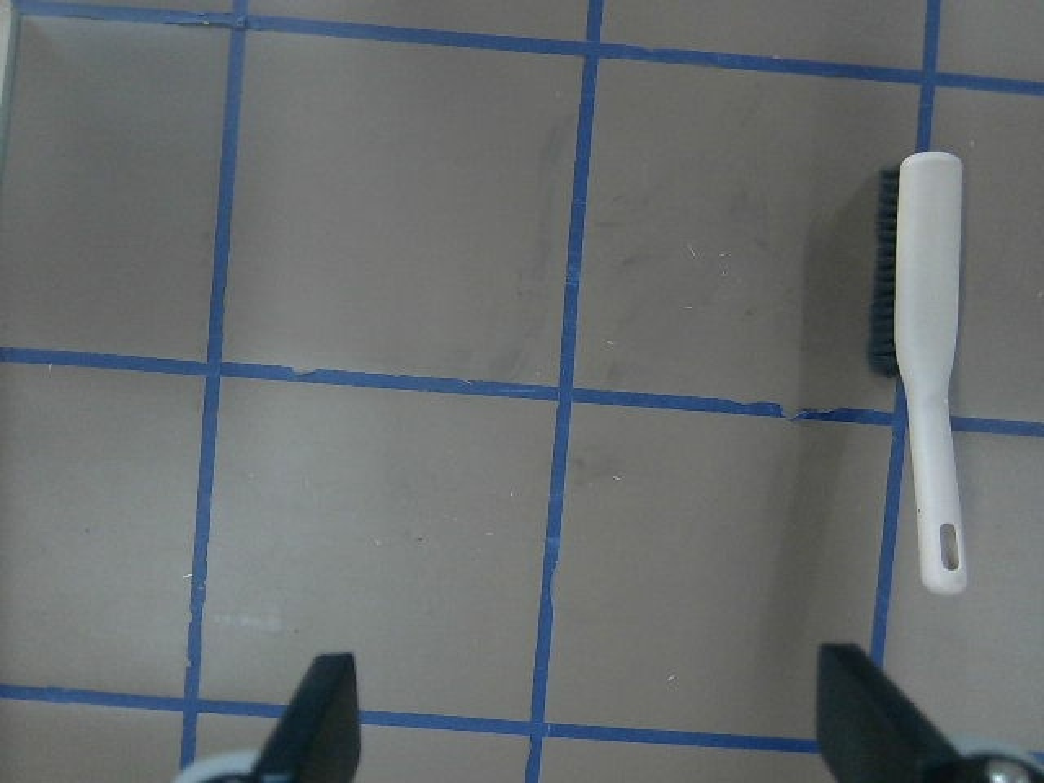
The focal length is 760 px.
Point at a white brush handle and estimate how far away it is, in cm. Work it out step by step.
Position in the image: (930, 175)
Edges: (927, 152), (933, 591)
Span in the image = √((933 − 927)² + (591 − 152)²) = 439 px
Real span ≈ 27.1 cm
Depth = focal length × real span ÷ span in the image = 760 × 27.1 ÷ 439 = 46.9 cm
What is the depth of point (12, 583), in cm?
52.5
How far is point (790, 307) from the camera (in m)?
0.53
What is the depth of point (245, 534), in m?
0.53
